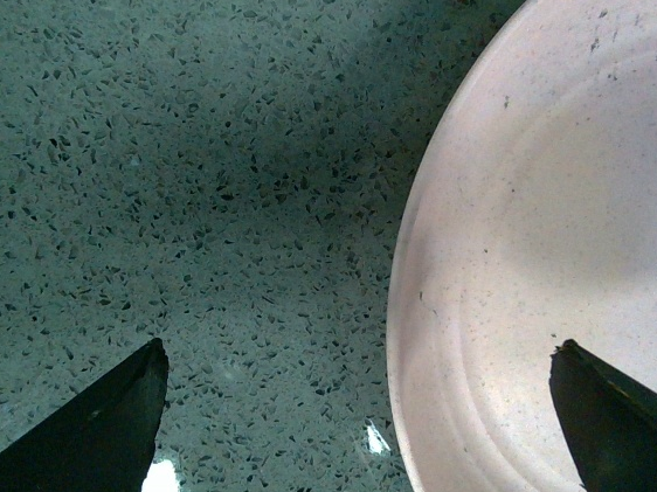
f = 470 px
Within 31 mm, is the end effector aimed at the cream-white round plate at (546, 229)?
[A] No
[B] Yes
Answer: A
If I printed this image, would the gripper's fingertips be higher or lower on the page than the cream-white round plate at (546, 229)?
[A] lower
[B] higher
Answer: A
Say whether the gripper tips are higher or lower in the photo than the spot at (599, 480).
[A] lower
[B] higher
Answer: B
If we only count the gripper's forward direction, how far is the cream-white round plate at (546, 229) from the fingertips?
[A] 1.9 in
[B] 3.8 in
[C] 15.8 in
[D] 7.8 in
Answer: A
